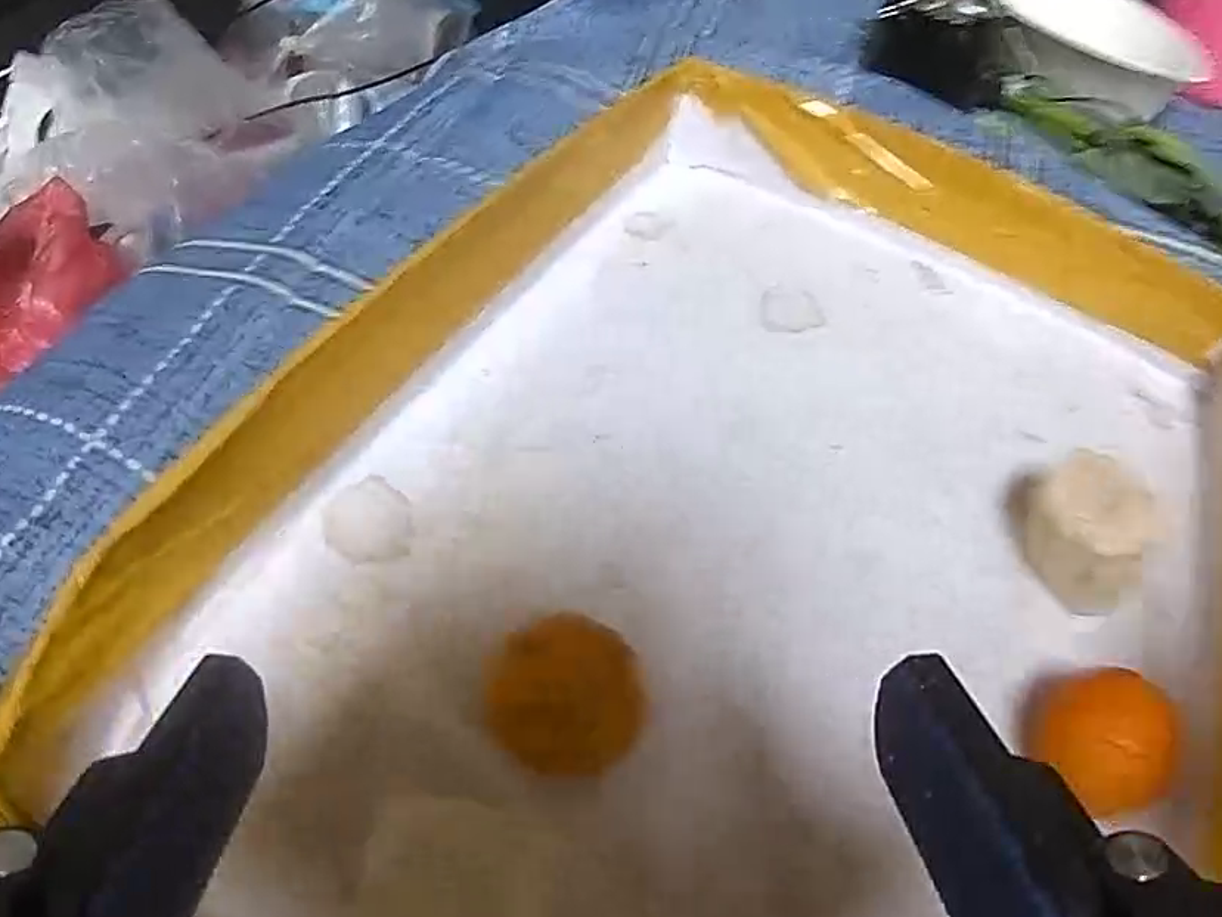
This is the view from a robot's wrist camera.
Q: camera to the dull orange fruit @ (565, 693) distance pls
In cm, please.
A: 16 cm
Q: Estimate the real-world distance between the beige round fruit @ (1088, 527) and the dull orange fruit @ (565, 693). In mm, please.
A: 133 mm
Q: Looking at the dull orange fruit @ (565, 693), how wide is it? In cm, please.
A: 3 cm
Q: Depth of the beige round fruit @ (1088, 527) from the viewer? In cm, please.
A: 19 cm
